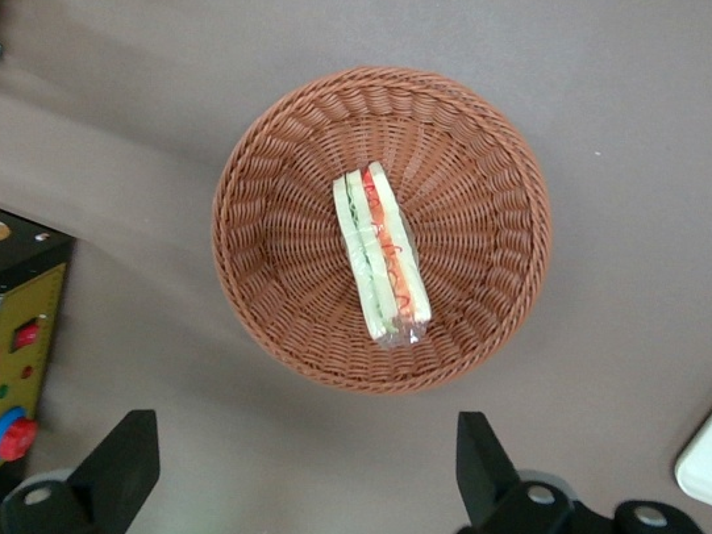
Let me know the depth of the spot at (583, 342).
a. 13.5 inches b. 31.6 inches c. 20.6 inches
c
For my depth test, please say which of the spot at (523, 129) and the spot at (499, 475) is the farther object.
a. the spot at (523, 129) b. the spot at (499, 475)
a
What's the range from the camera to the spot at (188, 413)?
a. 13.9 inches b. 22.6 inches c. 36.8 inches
b
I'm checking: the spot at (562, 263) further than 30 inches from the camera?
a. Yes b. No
b
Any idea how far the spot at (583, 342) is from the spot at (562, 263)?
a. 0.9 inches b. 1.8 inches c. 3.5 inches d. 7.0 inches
c
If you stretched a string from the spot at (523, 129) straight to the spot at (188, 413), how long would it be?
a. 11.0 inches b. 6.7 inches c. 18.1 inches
c
